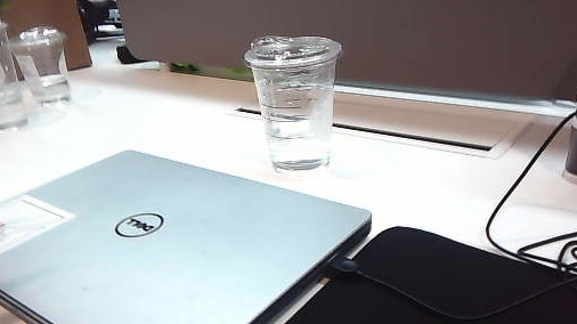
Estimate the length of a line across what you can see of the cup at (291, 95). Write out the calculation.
Actual span ≈ 13.4 cm
Edges: (290, 170), (293, 37)
Span in pixels = √((293 − 290)² + (170 − 37)²) = 133 px
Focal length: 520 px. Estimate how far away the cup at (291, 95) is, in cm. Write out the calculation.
Depth = focal length × actual span ÷ span in pixels = 520 × 13.4 ÷ 133 = 52.4 cm
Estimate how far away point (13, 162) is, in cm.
65.6
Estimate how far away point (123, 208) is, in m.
0.47
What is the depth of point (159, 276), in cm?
36.8
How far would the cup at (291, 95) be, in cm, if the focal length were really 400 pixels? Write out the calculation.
Depth = focal length × actual span ÷ span in pixels = 400 × 13.4 ÷ 133 = 40.3 cm
